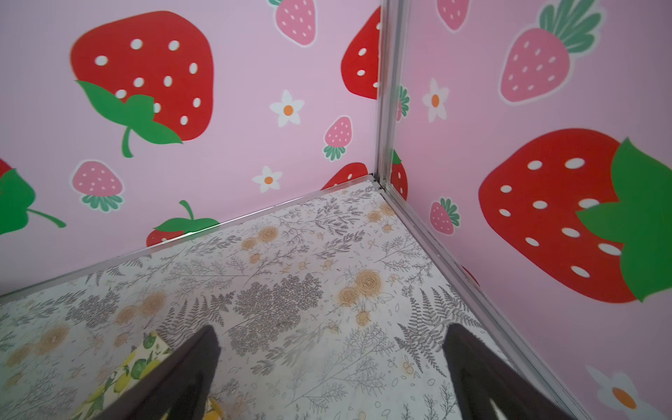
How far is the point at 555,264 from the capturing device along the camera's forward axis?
0.282 m

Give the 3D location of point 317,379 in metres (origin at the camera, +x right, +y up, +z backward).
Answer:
(-0.019, -0.215, -0.312)

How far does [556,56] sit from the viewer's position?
22.5 cm

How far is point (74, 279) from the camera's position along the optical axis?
1.465ft

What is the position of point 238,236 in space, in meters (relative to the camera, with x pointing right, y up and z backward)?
(-0.195, -0.060, -0.491)

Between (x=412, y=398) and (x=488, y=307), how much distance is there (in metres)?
0.179

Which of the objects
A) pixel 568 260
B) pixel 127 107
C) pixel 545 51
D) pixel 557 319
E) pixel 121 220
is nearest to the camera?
pixel 545 51

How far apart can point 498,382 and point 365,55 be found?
0.483 m

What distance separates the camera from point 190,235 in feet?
1.694

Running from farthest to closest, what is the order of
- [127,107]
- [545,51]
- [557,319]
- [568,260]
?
[127,107]
[557,319]
[568,260]
[545,51]

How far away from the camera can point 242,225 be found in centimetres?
51.4

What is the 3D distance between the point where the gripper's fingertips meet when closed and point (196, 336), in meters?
0.051

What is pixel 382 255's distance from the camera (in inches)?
17.07

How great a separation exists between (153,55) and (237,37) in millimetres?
120

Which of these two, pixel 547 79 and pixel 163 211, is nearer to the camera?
pixel 547 79

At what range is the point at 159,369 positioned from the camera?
0.233 ft

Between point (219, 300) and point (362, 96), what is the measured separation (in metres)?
0.447

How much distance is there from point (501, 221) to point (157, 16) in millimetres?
539

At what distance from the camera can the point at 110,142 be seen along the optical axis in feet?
1.242

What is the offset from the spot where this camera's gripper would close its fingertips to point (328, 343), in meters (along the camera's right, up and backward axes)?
(-0.005, -0.135, -0.246)

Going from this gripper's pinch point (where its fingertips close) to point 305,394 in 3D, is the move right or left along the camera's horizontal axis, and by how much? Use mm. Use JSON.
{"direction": "left", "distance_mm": 34}

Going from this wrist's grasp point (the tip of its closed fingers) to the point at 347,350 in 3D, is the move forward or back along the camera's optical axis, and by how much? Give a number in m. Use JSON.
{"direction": "forward", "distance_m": 0.237}

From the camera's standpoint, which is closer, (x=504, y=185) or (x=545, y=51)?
(x=545, y=51)

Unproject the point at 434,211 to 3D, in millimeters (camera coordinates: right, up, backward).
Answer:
(207, -11, -476)

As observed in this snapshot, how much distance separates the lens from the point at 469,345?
8.1 cm

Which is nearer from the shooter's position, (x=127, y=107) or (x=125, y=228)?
(x=127, y=107)

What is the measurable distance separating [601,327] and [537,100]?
23.9cm
